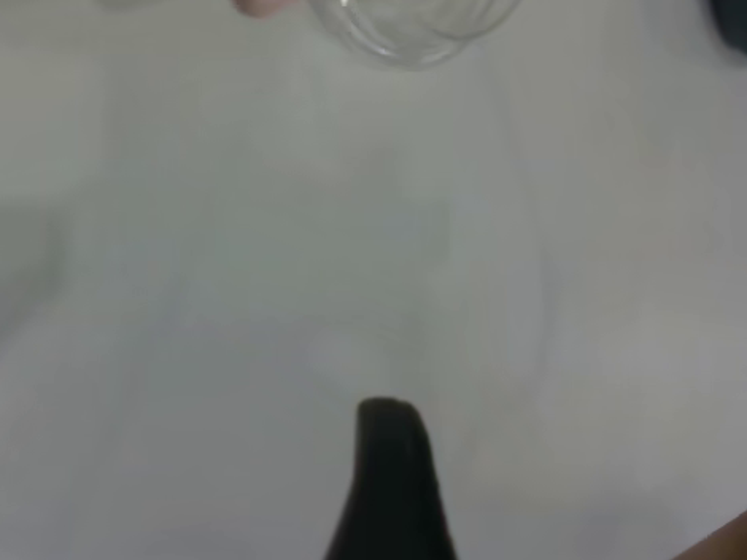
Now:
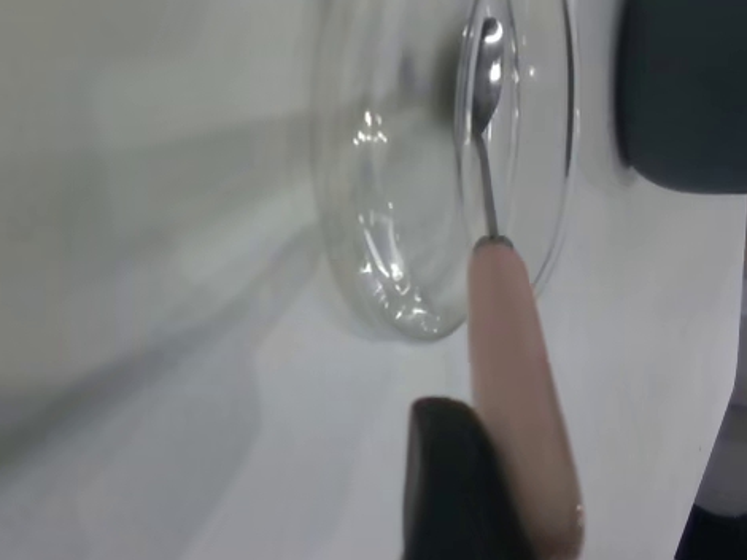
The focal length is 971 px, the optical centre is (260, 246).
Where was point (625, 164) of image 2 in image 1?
[728, 45]
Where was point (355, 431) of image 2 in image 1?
[334, 134]
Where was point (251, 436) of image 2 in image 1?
[230, 91]
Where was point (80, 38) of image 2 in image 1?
out of view
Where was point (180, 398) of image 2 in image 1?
[169, 39]
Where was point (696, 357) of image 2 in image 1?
out of view
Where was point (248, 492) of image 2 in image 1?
[225, 126]
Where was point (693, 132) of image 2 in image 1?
out of view
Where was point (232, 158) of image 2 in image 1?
out of view
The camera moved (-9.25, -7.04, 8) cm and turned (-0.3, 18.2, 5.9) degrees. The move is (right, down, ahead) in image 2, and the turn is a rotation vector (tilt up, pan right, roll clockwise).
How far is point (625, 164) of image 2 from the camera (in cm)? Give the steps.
Same point in image 1: (728, 45)
Lens distortion: small
With the camera's turn undone = (728, 45) rotated by (0.3, -18.2, -5.9) degrees = (369, 30)
Parallax in x = 369 - 625 = -256 px
Pixels from centre = 369 - 260 = 109 px
Depth = (focal length × move right - pixels from centre × move ahead) / parallax = (971 × (-9.25) - 109 × 8) / (-256) = (-8981.75 - 872) / (-256) = -9853.75 / (-256) = 38.5 cm
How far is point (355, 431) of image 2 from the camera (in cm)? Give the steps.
Same point in image 1: (334, 134)
Lens distortion: small
With the camera's turn undone = (334, 134) rotated by (0.3, -18.2, -5.9) degrees = (8, 135)
Parallax in x = 8 - 355 = -347 px
Pixels from centre = 8 - 260 = -252 px
Depth = (focal length × move right - pixels from centre × move ahead) / parallax = (971 × (-9.25) - (-252) × 8) / (-347) = (-8981.75 - (-2016)) / (-347) = -6965.75 / (-347) = 20.1 cm
